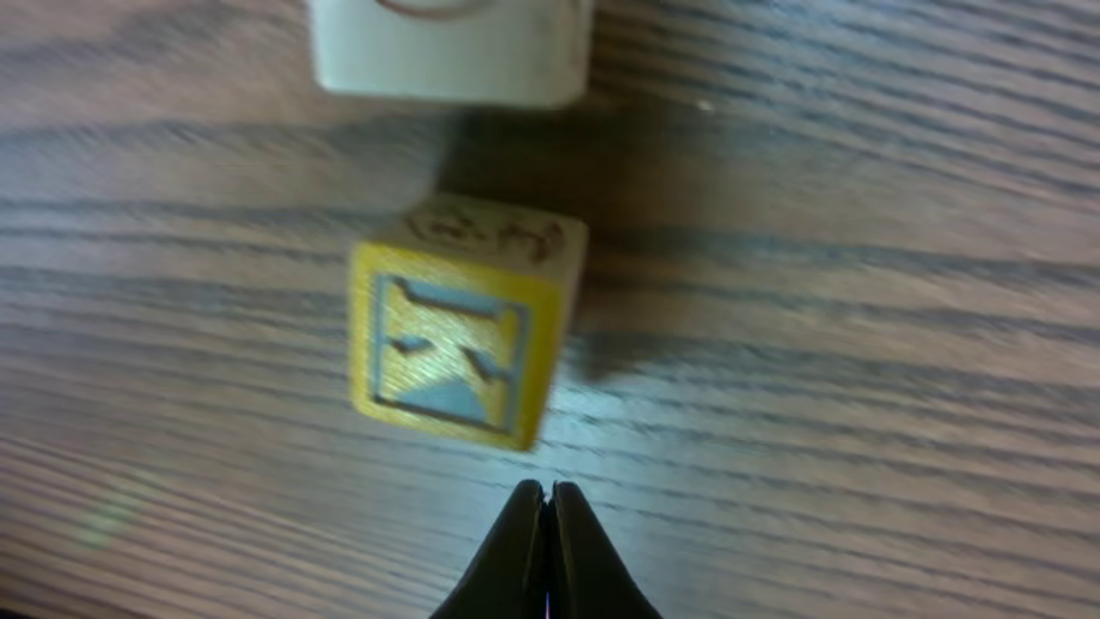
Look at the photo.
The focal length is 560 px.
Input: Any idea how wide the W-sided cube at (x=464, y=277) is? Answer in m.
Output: The W-sided cube at (x=464, y=277) is roughly 0.031m across.
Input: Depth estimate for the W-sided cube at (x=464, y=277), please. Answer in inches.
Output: The W-sided cube at (x=464, y=277) appears at a camera distance of 3.0in.
